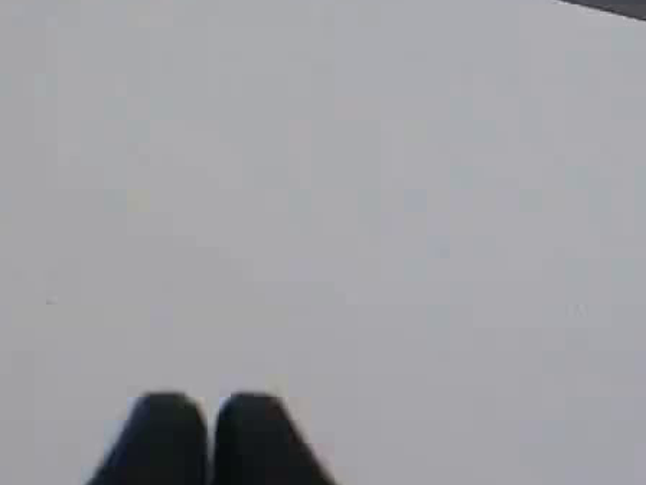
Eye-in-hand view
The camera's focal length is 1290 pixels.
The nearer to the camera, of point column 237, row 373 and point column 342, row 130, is point column 237, row 373.
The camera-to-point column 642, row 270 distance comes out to 21 inches.
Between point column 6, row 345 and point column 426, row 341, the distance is 6 inches.
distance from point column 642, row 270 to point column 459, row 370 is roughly 5 inches
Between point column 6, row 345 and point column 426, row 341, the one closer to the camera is point column 6, row 345.
